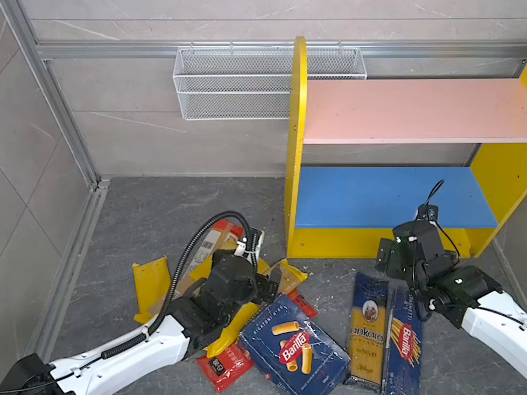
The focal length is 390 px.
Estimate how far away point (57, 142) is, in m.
1.082
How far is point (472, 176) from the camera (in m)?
1.043
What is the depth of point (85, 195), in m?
1.255
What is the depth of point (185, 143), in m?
1.147
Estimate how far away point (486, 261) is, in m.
1.038
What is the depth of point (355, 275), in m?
1.002
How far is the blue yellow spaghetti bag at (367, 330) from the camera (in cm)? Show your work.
True size ≈ 26.7 cm
Endpoints: (365, 387), (369, 274)
Size in the image = √((369 − 365)² + (387 − 274)²) = 113 px
Distance from the camera = focal length × true size / size in the image = 390 × 26.7 / 113 = 92.2 cm
